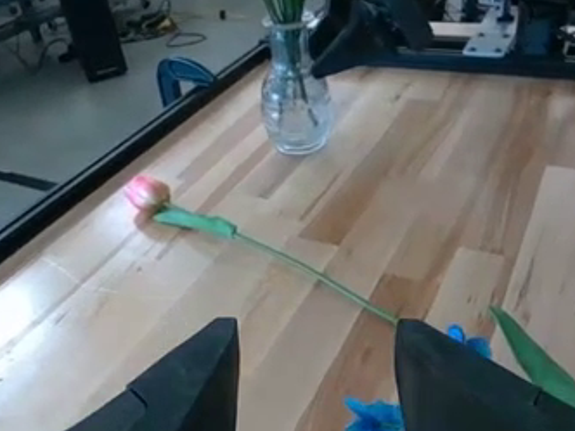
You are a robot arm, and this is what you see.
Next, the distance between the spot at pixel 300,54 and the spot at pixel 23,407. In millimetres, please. 364 millimetres
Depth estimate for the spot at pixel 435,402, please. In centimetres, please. 8.4 centimetres
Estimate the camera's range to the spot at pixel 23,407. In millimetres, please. 357 millimetres
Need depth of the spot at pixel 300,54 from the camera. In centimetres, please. 51.5 centimetres
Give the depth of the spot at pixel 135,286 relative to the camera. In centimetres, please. 44.8 centimetres
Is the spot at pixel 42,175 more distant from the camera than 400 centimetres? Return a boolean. false
